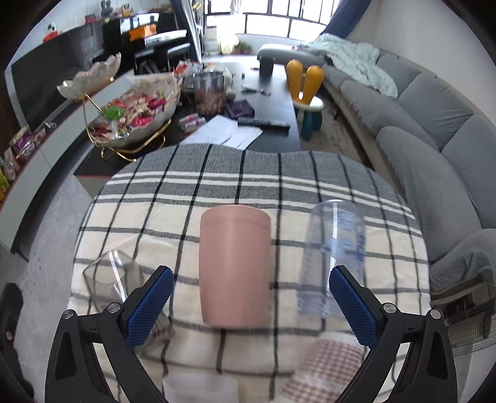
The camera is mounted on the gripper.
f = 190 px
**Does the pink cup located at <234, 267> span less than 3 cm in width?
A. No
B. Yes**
A. No

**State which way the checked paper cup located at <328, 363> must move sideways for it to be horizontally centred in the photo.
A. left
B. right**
A. left

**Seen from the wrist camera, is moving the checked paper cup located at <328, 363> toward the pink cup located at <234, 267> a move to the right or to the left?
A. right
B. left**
B. left

